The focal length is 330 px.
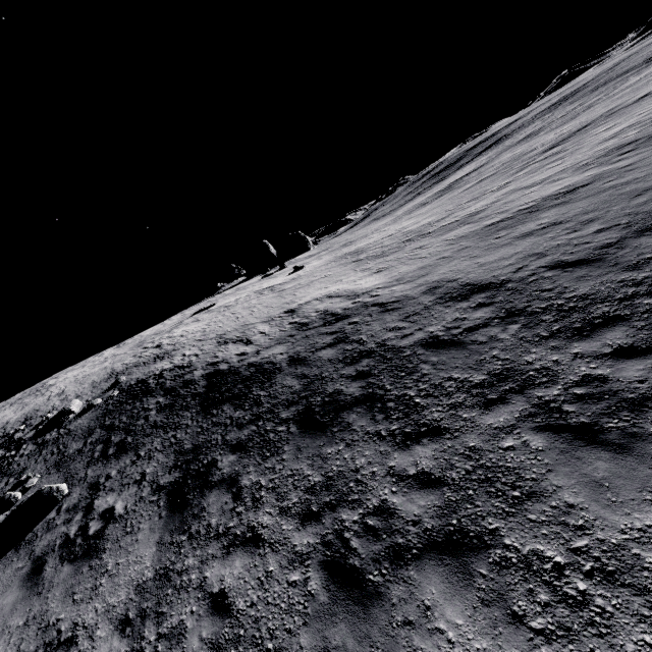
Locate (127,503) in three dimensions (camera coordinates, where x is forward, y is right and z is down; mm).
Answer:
(9508, -5779, 5185)

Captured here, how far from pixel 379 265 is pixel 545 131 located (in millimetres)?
34176

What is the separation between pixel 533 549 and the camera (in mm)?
3996

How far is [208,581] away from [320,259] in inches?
1636

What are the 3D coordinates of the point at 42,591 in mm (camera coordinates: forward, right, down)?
(7961, -6929, 6481)

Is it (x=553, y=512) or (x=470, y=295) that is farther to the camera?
(x=470, y=295)

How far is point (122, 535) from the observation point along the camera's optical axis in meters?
8.45

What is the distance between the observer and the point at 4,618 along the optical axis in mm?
7715

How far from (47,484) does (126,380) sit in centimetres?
768

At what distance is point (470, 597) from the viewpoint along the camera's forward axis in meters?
3.94

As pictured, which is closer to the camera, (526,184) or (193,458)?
(193,458)

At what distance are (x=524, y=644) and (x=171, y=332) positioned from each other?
2916cm

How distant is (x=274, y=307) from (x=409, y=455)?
1679cm

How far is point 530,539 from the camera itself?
161 inches

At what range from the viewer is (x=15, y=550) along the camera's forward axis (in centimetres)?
984

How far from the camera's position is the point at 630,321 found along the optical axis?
20.0 ft

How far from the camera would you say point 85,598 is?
284 inches

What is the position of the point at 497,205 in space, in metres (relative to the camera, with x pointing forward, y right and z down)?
(18.41, 9.69, -6.82)

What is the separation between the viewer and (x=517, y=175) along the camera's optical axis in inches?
934

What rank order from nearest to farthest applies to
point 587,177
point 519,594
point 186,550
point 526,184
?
point 519,594, point 186,550, point 587,177, point 526,184

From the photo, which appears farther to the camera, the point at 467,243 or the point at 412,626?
the point at 467,243

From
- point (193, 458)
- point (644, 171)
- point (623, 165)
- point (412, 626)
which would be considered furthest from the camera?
point (623, 165)

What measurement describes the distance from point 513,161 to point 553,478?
36159 millimetres
